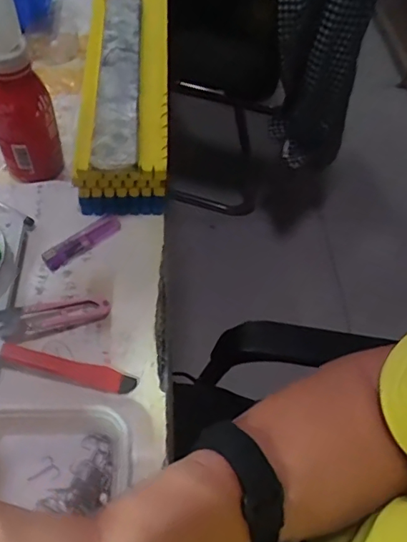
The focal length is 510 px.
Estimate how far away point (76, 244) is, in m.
0.47
